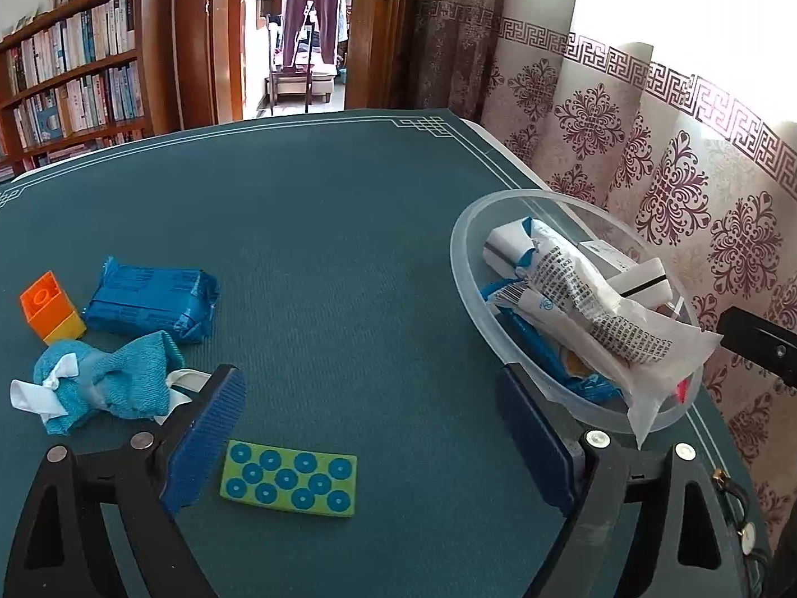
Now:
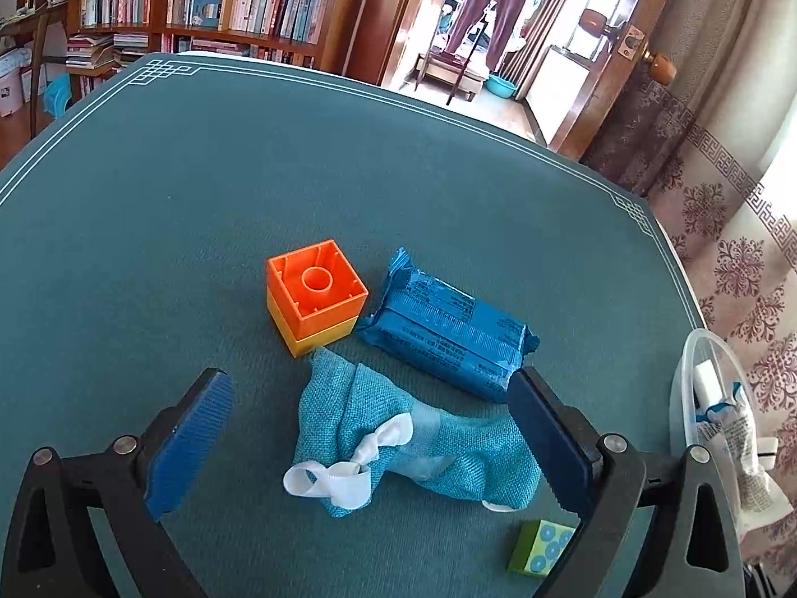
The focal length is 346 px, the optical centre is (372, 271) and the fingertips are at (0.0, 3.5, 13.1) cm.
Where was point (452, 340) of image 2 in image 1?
[130, 304]
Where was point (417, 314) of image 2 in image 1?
[108, 296]
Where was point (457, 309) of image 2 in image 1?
[139, 281]
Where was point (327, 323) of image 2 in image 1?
[50, 320]
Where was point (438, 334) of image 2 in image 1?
[121, 304]
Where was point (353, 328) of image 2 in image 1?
[82, 322]
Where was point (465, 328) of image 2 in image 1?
[142, 292]
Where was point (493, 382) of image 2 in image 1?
[161, 324]
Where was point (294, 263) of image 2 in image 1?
[31, 293]
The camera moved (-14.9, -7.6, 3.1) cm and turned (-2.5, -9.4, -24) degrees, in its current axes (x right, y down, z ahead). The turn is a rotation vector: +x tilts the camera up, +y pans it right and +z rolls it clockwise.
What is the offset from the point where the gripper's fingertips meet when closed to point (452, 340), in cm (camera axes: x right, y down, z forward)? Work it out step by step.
Same point in image 1: (130, 304)
Lens distortion: too large to triangulate
Depth ≈ 16.2 cm
Right of the camera ≈ 3.9 cm
Down from the camera ≈ 3.3 cm
From the fingertips = (right, down, depth) - fingertips = (3.9, 3.3, 16.2) - (0.0, 3.5, 13.1) = (3.9, -0.2, 3.1) cm
Between the fingers? no
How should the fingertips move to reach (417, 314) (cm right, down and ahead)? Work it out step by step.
Same point in image 1: (108, 296)
Lens distortion: too large to triangulate
Depth ≈ 16.6 cm
Right of the camera = (x - centre x) · depth / focal length = (417 - 372) · 16.6 / 346 = 2.2 cm
Down from the camera = (y - centre y) · depth / focal length = (314 - 271) · 16.6 / 346 = 2.1 cm
From the fingertips = (right, down, depth) - fingertips = (2.2, 2.1, 16.6) - (0.0, 3.5, 13.1) = (2.2, -1.4, 3.5) cm
Between the fingers? no
